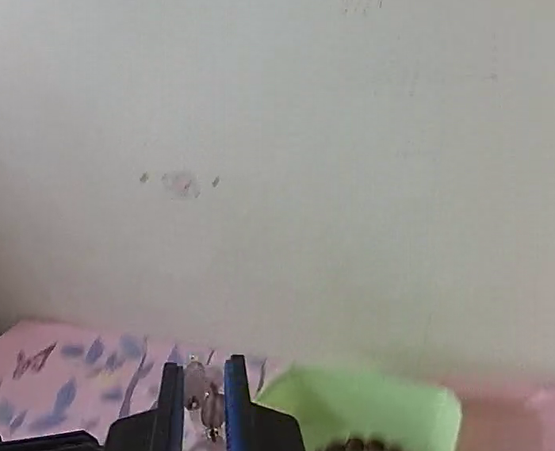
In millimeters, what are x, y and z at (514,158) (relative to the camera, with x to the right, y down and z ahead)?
(163, -47, 304)

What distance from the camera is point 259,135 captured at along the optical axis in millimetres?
377

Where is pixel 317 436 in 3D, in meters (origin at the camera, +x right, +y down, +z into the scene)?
(0.040, 0.186, 0.404)

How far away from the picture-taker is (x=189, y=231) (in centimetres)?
45.5

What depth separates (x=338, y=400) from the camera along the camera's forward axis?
16.21 inches

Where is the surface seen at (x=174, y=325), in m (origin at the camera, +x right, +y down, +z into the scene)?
(-0.117, 0.114, 0.540)

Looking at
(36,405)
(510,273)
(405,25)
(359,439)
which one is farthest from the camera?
(36,405)

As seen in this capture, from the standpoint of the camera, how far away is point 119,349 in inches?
22.73

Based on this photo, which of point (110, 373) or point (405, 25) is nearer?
point (405, 25)

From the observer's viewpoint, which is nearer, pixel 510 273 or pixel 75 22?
pixel 510 273

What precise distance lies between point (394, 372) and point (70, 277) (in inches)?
15.95

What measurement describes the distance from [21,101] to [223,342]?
346 mm

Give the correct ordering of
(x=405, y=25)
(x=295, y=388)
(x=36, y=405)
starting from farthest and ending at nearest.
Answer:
(x=36, y=405) → (x=295, y=388) → (x=405, y=25)

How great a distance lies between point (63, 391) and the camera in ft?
1.697

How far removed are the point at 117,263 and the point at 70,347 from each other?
174mm

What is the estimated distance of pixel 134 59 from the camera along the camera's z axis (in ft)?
1.257

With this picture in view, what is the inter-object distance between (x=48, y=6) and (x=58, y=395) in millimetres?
433

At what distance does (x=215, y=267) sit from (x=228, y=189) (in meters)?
0.091

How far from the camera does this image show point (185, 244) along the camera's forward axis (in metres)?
0.466

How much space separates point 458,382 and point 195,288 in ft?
0.911

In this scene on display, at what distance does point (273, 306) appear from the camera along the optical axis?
1.514 ft

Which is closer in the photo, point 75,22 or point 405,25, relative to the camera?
point 405,25

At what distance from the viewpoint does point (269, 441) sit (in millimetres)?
85
